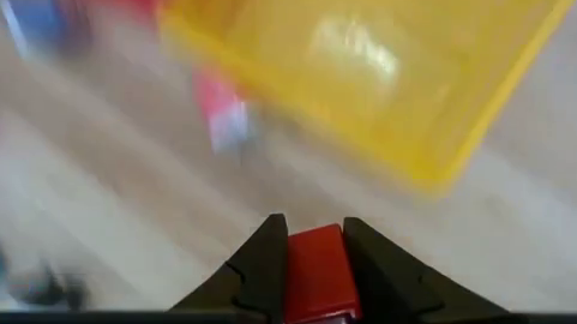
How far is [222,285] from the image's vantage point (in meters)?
0.07

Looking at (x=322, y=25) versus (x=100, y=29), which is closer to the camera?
(x=322, y=25)

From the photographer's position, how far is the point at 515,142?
21.4cm

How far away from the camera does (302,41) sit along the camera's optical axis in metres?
0.23

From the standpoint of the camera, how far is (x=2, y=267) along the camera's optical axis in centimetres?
27.5

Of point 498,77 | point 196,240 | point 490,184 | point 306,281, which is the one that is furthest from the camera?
point 196,240

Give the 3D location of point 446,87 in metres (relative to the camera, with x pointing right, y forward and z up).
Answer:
(0.087, 0.216, 0.041)

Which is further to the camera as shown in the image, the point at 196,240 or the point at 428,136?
the point at 196,240

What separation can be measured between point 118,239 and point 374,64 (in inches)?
7.86

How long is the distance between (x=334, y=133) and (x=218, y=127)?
0.07 metres

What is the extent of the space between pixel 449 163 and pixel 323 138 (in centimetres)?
7.4

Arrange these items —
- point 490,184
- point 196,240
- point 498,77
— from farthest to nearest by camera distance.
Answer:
point 196,240, point 490,184, point 498,77

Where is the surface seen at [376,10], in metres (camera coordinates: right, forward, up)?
(0.050, 0.223, 0.086)

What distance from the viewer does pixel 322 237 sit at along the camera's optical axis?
3.76 inches

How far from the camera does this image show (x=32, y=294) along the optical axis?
0.27 metres

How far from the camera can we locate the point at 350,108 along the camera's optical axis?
227 millimetres

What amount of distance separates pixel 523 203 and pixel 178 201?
20.3 cm

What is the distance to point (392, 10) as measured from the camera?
0.22 m

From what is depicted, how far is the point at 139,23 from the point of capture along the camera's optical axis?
0.25 m

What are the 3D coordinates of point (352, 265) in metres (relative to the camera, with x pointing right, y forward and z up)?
(0.014, 0.087, -0.023)

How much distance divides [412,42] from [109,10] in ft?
0.64

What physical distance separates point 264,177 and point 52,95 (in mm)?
163

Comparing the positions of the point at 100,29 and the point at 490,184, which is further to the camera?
the point at 100,29
